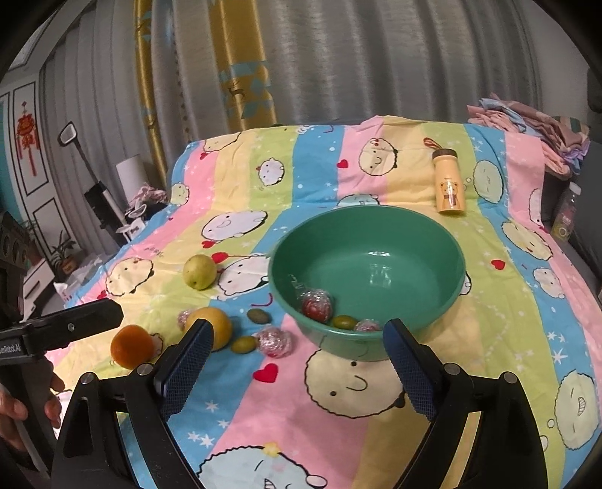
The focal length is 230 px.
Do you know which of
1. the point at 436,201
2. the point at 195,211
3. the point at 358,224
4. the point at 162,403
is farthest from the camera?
the point at 195,211

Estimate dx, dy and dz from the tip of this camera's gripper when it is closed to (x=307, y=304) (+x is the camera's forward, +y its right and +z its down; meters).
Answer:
(0.124, 0.008, 0.016)

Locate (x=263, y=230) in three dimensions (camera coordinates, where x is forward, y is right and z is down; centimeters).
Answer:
(48.5, -7.7, -5.7)

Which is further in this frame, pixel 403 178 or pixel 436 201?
pixel 403 178

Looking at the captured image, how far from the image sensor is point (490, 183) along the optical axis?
409mm

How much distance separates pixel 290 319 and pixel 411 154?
45.8 cm

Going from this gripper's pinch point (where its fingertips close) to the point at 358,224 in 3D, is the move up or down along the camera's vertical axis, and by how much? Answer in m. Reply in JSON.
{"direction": "up", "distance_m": 0.082}

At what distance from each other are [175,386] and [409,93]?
3.632 ft

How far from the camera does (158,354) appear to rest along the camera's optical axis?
0.247 meters

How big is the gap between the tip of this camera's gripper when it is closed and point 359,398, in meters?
0.117

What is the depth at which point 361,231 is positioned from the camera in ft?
1.045

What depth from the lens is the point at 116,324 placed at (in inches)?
4.33

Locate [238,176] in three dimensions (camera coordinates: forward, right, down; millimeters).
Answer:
(615, -172, -227)

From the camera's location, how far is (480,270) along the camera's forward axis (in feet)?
0.900

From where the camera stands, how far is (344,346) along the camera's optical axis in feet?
0.611

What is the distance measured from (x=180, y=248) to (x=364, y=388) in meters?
0.471

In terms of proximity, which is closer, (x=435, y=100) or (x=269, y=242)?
(x=269, y=242)

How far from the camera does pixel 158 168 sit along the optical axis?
3.586 ft

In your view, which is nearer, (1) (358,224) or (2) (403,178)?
(1) (358,224)

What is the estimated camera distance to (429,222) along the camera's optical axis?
0.250 meters

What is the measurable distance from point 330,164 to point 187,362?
0.534m

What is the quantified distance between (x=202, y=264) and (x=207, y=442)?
0.256 meters

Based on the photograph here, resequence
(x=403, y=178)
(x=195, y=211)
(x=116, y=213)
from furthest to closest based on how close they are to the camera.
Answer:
1. (x=116, y=213)
2. (x=195, y=211)
3. (x=403, y=178)

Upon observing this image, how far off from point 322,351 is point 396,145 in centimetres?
48.3

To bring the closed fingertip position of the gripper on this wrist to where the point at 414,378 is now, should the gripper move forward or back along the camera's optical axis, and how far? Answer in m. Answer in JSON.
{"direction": "back", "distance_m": 0.057}

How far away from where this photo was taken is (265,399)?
190mm

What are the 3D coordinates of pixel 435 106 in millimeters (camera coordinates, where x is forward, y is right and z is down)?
(707, 581, -645)
